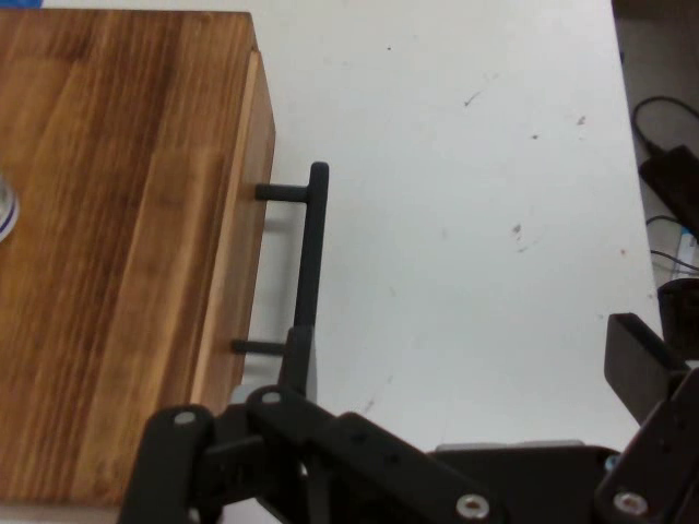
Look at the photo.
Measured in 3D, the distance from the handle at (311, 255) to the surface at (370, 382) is 10.5 centimeters.
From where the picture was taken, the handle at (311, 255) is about 47.7 centimeters away.
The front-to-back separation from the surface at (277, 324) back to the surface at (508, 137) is 8.3 centimeters.
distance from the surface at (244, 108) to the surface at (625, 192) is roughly 32.5 centimeters
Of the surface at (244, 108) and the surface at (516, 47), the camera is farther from the surface at (516, 47).
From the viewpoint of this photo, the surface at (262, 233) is 55.5 centimeters away.
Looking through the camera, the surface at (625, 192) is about 56.3 centimeters away.
